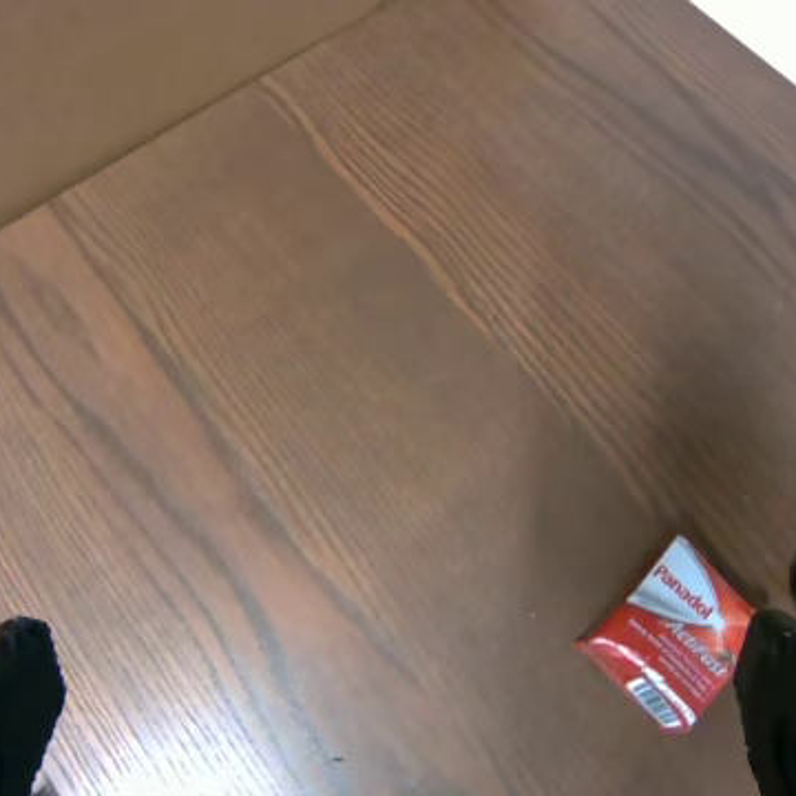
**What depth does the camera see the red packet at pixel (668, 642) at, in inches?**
Close to 15.6 inches.

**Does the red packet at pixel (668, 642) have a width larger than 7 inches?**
nope

